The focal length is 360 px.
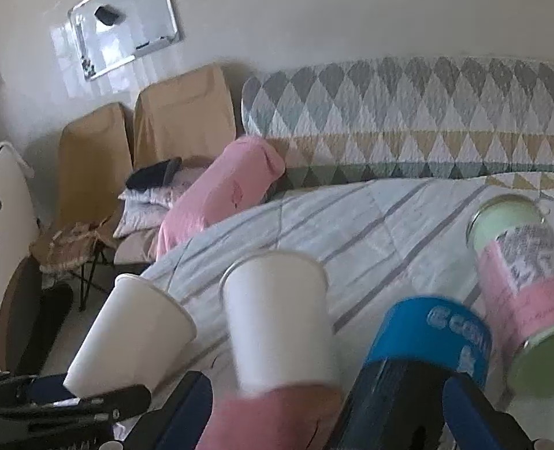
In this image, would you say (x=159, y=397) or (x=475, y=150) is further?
(x=475, y=150)

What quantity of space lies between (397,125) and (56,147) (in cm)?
185.1

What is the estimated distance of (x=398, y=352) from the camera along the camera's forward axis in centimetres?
14.3

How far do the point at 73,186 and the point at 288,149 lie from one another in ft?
3.958

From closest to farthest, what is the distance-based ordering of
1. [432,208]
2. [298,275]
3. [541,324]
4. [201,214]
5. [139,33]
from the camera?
[541,324] < [298,275] < [432,208] < [201,214] < [139,33]

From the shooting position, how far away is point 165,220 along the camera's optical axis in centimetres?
88.5

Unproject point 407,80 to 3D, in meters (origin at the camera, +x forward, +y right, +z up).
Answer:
(1.145, 0.442, 0.534)

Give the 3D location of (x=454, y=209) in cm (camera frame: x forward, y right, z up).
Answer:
(33.2, 17.8, 2.1)

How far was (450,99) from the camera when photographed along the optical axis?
3.608ft

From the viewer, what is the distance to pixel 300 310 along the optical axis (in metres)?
0.187

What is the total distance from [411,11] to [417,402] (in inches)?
56.05

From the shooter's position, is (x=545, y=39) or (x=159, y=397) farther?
(x=545, y=39)

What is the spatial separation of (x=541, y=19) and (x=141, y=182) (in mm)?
1721

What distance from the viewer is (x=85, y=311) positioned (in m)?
1.657

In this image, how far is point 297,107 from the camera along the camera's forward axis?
1254 mm

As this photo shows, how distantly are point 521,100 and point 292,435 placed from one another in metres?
1.355

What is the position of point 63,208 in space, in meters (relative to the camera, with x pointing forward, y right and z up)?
(1.703, -1.169, 0.135)

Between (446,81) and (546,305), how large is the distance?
1.210 m

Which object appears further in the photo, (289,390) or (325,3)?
(325,3)

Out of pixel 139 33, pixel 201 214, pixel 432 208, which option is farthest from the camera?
pixel 139 33

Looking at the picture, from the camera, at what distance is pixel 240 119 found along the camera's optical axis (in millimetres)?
1448

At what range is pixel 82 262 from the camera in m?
1.375

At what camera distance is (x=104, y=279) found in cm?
181.1
